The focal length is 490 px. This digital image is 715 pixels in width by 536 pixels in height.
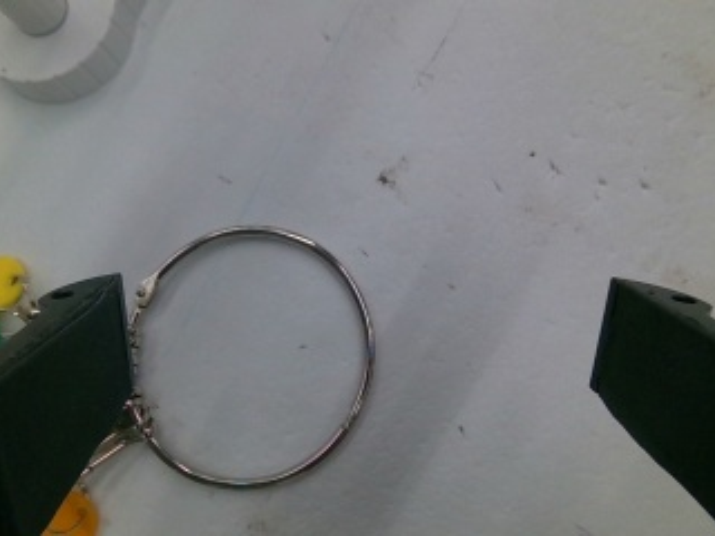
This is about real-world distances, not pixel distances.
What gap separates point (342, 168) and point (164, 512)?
13.3cm

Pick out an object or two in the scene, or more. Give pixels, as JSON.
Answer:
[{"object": "metal key ring", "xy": [369, 345]}]

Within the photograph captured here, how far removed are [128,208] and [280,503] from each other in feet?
0.379

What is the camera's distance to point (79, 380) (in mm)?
71

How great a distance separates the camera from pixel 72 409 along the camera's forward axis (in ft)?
0.227

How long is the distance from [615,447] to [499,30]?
0.149m

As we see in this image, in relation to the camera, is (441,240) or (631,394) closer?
(631,394)

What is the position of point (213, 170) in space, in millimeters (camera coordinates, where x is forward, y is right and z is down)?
(172, -52, -35)

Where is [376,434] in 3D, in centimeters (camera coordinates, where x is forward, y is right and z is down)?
(16.2, 0.6, 5.5)

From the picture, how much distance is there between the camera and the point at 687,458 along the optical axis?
0.231 feet

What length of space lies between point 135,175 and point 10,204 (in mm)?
49

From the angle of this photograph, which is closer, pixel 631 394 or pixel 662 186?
pixel 631 394

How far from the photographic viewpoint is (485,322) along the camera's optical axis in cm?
16.7

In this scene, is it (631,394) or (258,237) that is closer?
(631,394)

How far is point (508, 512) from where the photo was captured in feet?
0.524

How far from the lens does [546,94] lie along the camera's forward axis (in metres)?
0.178

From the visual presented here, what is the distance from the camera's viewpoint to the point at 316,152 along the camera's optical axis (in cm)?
17.3

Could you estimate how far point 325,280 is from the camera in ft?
0.550
